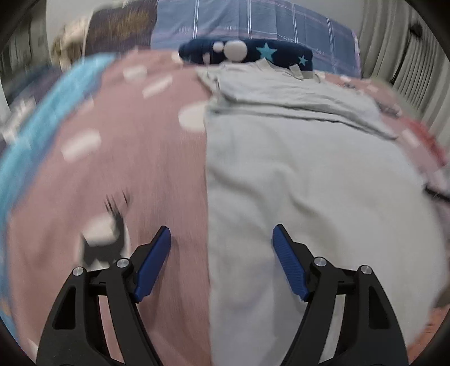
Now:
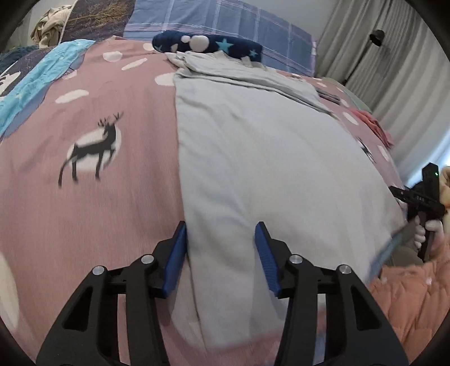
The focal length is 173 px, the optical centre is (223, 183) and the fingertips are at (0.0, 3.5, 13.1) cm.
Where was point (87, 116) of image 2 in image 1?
[94, 187]
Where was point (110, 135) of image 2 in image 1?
[120, 237]
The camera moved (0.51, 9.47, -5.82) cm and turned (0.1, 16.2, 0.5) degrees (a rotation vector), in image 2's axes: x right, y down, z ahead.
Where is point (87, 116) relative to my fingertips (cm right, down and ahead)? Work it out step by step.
In image 1: (94, 187)
Lens distortion: too large to triangulate
Depth ≈ 16.2 cm
Right of the camera ≈ -17.9 cm
Down from the camera ≈ -8.8 cm
Offset = (right, down, depth) - fingertips = (-17.9, -8.8, 16.2) - (0.0, 3.5, 13.1) = (-17.9, -12.3, 3.1) cm
Between the fingers? no
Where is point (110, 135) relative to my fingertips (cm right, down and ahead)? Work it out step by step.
In image 1: (120, 237)
Lens distortion: too large to triangulate
Depth ≈ 15.1 cm
Right of the camera ≈ -12.0 cm
Down from the camera ≈ -5.1 cm
Offset = (right, down, depth) - fingertips = (-12.0, -5.1, 15.1) - (0.0, 3.5, 13.1) = (-12.0, -8.6, 2.0) cm
Between the fingers? no
